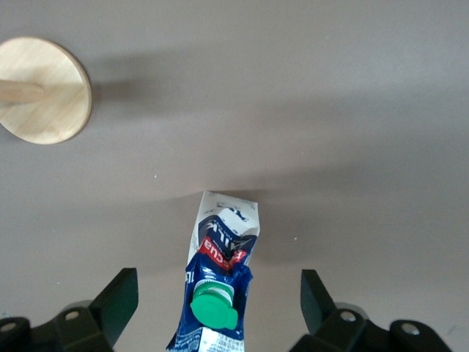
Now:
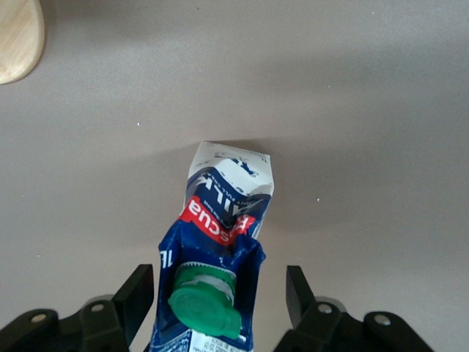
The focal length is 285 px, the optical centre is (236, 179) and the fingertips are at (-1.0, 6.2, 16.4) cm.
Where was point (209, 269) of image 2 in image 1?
[217, 284]
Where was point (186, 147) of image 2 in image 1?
[192, 194]
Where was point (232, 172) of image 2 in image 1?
[230, 218]
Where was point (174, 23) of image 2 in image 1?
[189, 105]
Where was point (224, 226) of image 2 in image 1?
[225, 257]
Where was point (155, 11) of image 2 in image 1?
[175, 96]
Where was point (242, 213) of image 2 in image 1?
[237, 248]
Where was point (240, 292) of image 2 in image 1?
[236, 300]
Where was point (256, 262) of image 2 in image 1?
[247, 281]
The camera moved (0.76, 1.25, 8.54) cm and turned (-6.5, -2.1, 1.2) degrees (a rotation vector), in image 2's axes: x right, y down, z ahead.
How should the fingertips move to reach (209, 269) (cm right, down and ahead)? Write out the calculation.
Match in image 1: (217, 284)
Lens distortion: small
Without the rotation = (217, 284) rotated by (6.5, 2.1, -1.2) degrees = (230, 249)
Shift in x = 230 - 209 = 21 px
Pixels from centre = 230 - 236 = -6 px
Depth = (focal length × move right - pixels from centre × move ahead) / shift = (285 × 0.76 - (-6) × 8.54) / 21 = (216.6 - (-51.24)) / 21 = 267.84 / 21 = 12.8 cm
Right of the camera = (x - centre x) × depth / focal length = (209 - 236) × 12.8 / 285 = -1.2 cm
Down from the camera = (y - centre y) × depth / focal length = (269 - 179) × 12.8 / 285 = 4.0 cm
Offset = (right, down, depth) - fingertips = (-1.2, 4.0, 12.8) - (-1.0, 6.2, 16.4) = (-0.2, -2.2, -3.6) cm
Between the fingers? no
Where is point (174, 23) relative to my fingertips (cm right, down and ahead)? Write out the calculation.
Match in image 1: (189, 105)
Lens distortion: small
Without the rotation = (189, 105) rotated by (6.5, 2.1, -1.2) degrees = (196, 71)
Shift in y = 71 - 23 = 48 px
Pixels from centre = 71 - 179 = -108 px
Depth = (focal length × move down - pixels from centre × move ahead) / shift = (285 × 1.25 - (-108) × 8.54) / 48 = (356.25 - (-922.32)) / 48 = 1278.57 / 48 = 26.6 cm
Right of the camera = (x - centre x) × depth / focal length = (174 - 236) × 26.6 / 285 = -5.8 cm
Down from the camera = (y - centre y) × depth / focal length = (23 - 179) × 26.6 / 285 = -14.6 cm
Offset = (right, down, depth) - fingertips = (-5.8, -14.6, 26.6) - (-1.0, 6.2, 16.4) = (-4.8, -20.8, 10.2) cm
Between the fingers? no
